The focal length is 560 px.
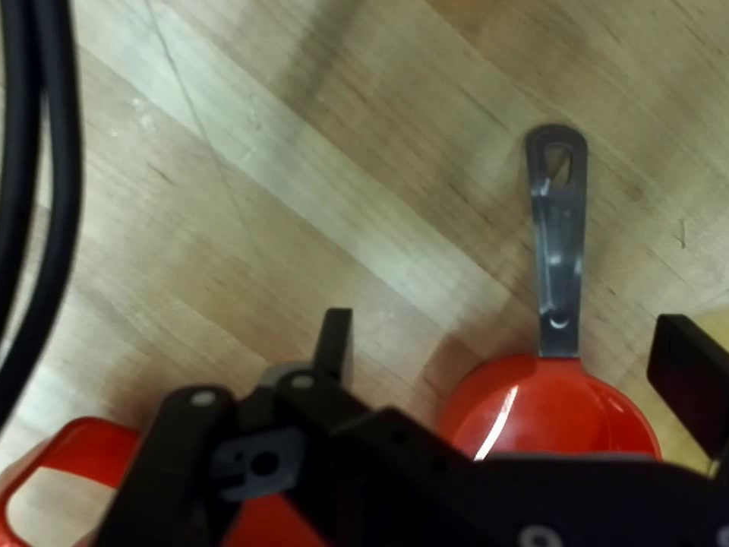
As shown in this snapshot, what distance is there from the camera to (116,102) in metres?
0.184

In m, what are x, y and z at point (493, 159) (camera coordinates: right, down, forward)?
(0.044, -0.039, 0.187)

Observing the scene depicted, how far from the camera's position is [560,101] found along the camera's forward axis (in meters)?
0.180

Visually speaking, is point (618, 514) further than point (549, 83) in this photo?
No

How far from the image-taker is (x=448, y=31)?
0.174 m

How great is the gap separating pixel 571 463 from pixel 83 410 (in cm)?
19.3

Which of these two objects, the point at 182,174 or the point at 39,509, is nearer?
the point at 182,174

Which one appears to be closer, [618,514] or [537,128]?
[618,514]

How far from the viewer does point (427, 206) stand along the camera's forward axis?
192 mm

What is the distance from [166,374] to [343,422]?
138mm

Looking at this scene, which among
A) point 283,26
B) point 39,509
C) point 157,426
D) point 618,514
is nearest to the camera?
point 618,514

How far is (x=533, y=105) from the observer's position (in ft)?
0.593

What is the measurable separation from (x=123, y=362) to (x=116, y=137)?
0.270ft

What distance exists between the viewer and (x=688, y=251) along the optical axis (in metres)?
0.195

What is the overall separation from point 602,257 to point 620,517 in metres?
0.133

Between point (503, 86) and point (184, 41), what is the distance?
10.2 centimetres

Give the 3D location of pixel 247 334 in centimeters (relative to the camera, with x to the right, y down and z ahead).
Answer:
(-4.3, 2.3, 20.9)

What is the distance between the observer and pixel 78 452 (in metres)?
0.193

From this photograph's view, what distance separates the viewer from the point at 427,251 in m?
0.197

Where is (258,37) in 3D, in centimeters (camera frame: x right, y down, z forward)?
(-3.3, -7.4, 17.7)

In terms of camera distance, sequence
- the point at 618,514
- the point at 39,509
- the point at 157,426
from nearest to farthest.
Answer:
the point at 618,514, the point at 157,426, the point at 39,509

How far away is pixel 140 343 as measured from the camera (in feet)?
0.692

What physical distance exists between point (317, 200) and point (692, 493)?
0.143 m
